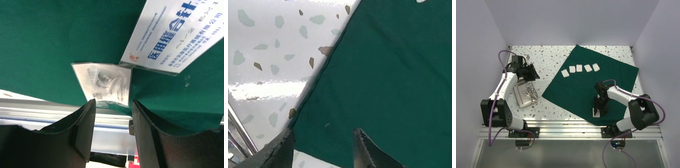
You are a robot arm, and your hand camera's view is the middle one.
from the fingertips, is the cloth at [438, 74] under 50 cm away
yes
